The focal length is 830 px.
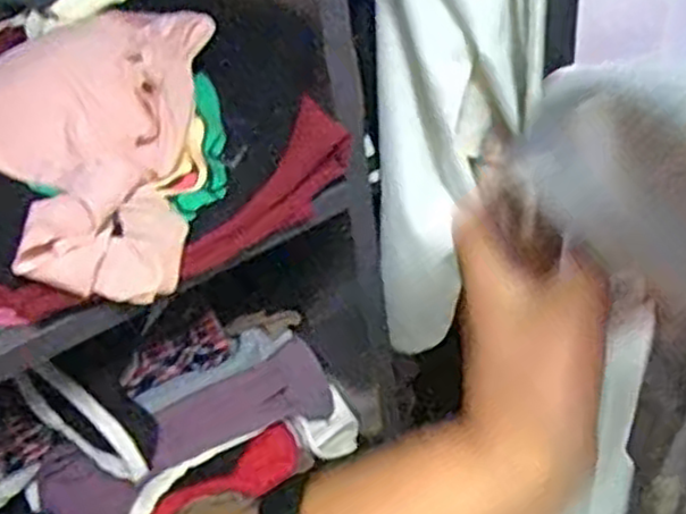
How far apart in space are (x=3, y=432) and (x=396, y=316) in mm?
310

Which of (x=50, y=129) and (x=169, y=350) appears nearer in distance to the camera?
(x=50, y=129)

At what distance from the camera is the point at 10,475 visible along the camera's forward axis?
0.67 m

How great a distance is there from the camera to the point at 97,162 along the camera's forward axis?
476 millimetres

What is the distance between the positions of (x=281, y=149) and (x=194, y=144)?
2.15 inches

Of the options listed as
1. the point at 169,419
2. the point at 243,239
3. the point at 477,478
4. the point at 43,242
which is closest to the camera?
the point at 477,478

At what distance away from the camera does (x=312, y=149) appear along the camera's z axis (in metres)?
0.48

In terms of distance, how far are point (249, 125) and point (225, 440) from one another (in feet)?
0.91

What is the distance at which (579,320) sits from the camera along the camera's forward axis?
0.30 m

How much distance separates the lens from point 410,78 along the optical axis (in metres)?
0.55

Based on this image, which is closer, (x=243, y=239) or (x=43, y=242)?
(x=43, y=242)

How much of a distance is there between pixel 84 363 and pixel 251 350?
0.460 feet

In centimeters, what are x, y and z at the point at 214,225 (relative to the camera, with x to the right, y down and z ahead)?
(-7.2, -1.8, 47.1)

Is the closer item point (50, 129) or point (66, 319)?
point (66, 319)

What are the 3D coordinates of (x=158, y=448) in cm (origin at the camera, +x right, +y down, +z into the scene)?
(-13.8, 14.4, 62.4)

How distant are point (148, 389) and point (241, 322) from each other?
0.301 feet

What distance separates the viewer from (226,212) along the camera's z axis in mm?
474

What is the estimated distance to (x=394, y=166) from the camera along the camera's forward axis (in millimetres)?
583

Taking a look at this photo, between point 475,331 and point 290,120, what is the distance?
0.20 m

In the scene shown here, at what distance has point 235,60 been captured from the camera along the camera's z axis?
0.51 metres

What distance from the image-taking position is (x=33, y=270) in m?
0.41

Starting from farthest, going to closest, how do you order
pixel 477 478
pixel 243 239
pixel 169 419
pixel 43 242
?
1. pixel 169 419
2. pixel 243 239
3. pixel 43 242
4. pixel 477 478

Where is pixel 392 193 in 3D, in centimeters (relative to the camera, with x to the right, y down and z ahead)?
(3.5, -4.5, 59.3)
